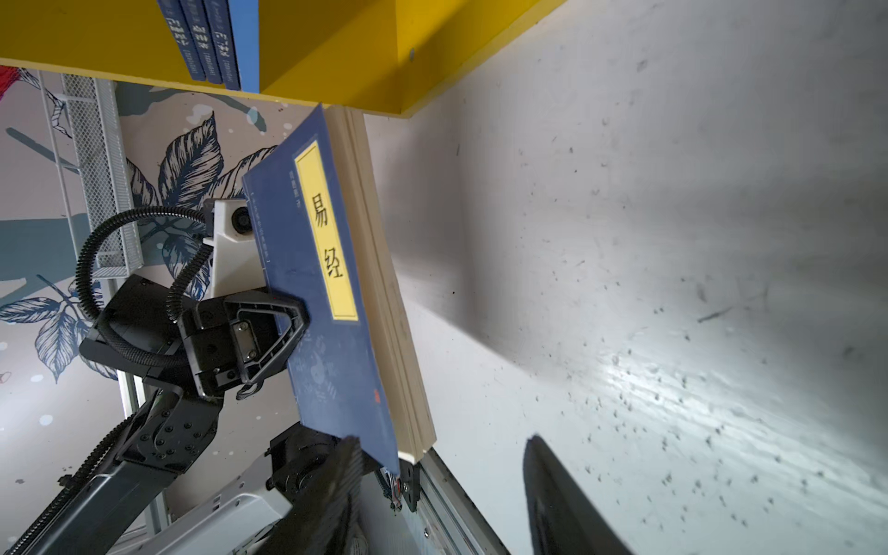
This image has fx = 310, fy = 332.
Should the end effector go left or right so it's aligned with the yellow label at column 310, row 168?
Left, judging by the image.
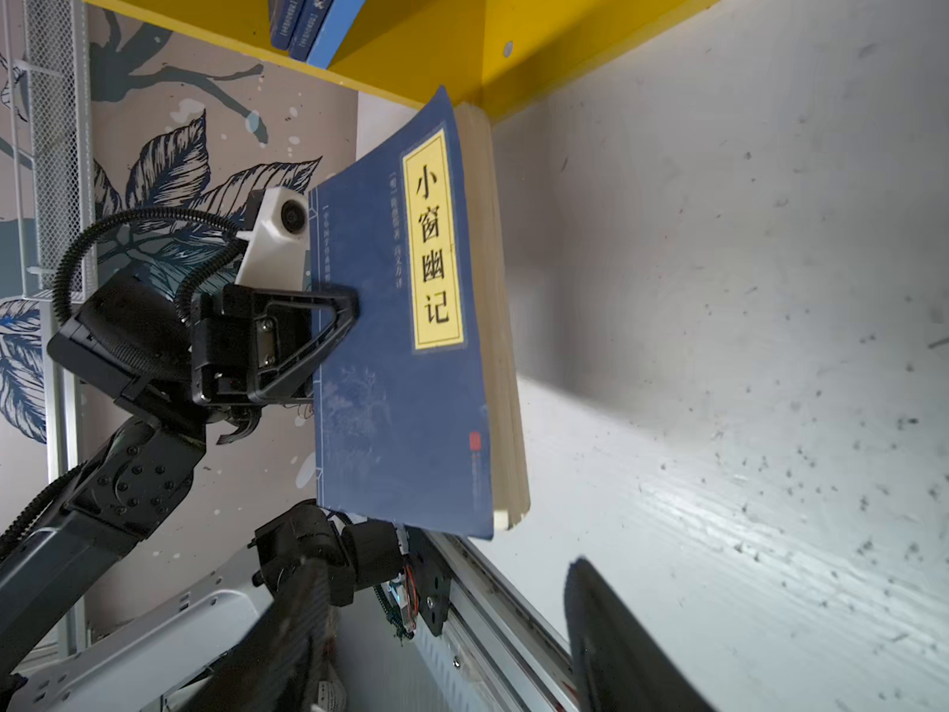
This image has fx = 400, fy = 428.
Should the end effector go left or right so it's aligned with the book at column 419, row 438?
Left, judging by the image.
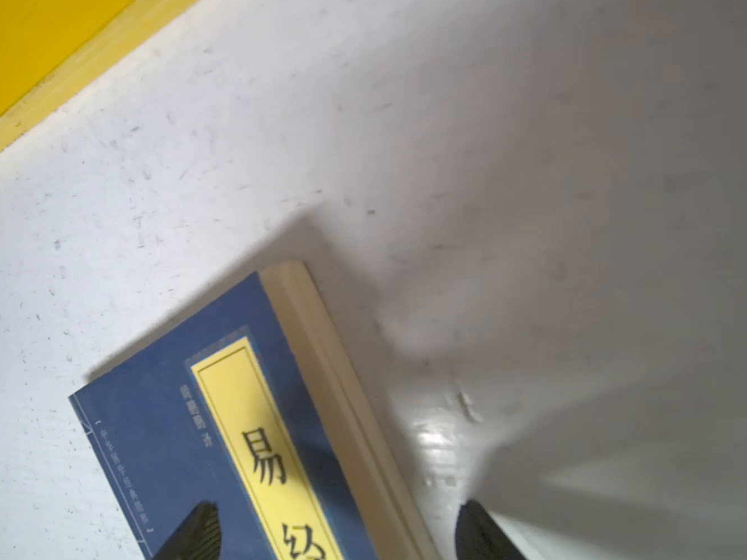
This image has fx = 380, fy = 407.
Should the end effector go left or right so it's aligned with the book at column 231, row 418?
Left, judging by the image.
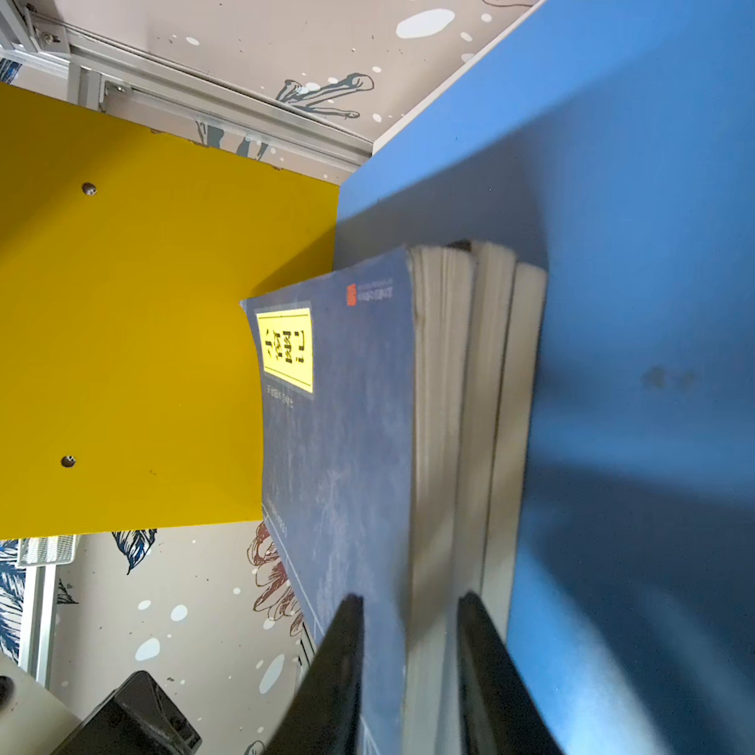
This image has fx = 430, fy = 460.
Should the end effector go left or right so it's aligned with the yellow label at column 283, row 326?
Left, judging by the image.
